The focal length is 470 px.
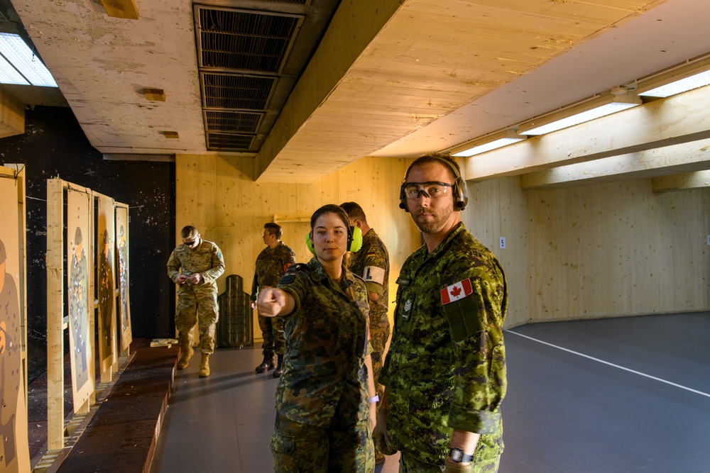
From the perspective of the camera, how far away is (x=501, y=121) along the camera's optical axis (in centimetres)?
507

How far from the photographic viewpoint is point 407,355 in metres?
1.53

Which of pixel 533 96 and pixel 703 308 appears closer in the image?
pixel 533 96

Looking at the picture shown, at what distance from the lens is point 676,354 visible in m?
5.89

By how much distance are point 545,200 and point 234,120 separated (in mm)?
5707

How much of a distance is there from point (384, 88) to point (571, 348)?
519 cm

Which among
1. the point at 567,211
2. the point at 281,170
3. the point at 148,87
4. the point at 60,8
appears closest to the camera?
the point at 60,8

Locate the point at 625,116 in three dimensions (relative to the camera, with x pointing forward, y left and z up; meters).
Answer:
(4.50, -2.59, 1.15)

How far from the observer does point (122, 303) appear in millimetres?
5340

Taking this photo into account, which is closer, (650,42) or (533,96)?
(650,42)

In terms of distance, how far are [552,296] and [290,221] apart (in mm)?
4789

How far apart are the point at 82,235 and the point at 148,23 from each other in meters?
1.97

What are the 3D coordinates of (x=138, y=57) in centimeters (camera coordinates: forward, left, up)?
(306, 141, 118)

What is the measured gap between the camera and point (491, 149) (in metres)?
6.64

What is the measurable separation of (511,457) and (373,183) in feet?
16.3

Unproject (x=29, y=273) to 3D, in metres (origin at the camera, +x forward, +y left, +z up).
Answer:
(6.02, 4.19, -0.47)

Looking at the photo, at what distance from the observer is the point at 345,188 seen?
7375 millimetres

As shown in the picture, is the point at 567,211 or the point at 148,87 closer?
the point at 148,87

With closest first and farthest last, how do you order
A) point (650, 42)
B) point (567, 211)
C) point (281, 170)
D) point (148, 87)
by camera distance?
point (650, 42) → point (148, 87) → point (281, 170) → point (567, 211)

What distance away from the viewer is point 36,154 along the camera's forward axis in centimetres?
616

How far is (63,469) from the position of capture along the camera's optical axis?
8.86ft

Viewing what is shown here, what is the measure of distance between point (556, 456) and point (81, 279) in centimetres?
377

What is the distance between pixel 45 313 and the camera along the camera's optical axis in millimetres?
5992
